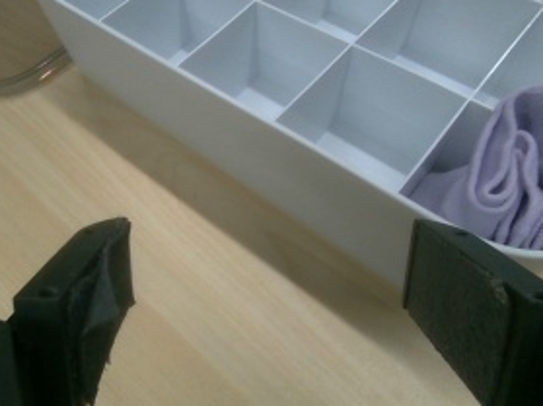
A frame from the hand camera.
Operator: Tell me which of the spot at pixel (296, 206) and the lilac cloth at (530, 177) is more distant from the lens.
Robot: The spot at pixel (296, 206).
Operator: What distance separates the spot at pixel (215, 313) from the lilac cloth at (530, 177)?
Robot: 0.143 meters.
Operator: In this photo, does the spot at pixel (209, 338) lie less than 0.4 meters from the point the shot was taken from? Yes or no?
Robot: Yes.
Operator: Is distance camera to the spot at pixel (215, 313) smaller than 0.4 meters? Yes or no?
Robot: Yes.
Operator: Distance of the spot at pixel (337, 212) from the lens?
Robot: 0.183 meters.
